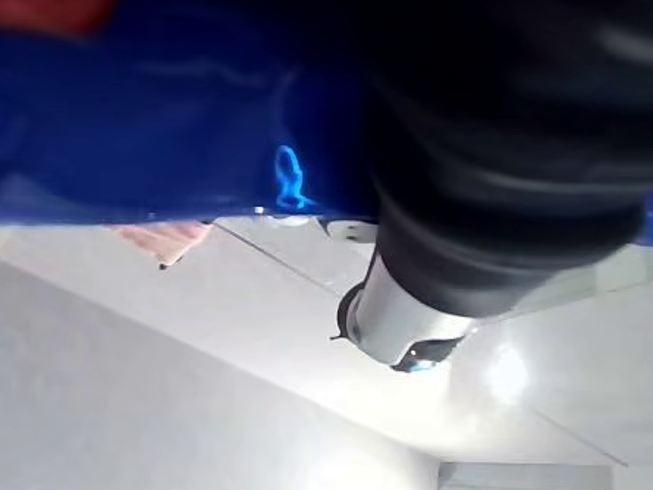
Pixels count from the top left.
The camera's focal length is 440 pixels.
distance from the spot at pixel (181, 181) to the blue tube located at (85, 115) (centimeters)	1.6
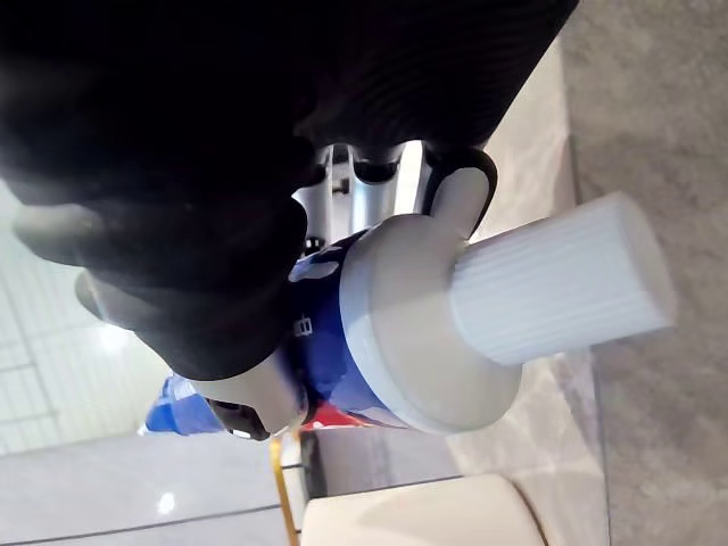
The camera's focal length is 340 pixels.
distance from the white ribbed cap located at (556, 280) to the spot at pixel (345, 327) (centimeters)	4.2
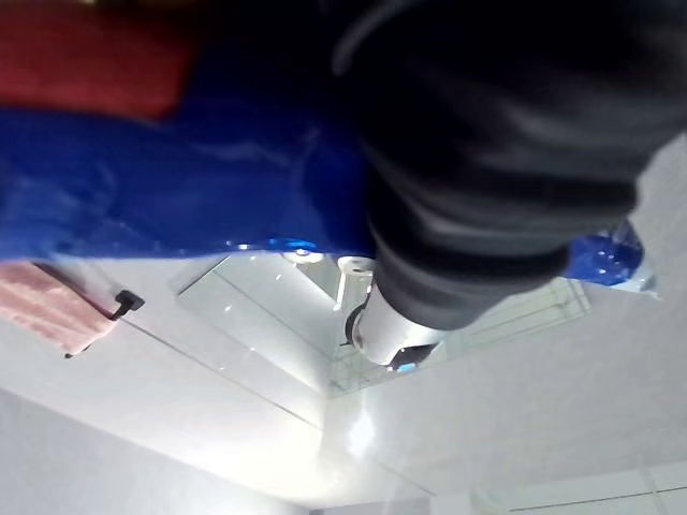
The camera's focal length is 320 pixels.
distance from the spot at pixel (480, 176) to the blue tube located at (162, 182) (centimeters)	5.6
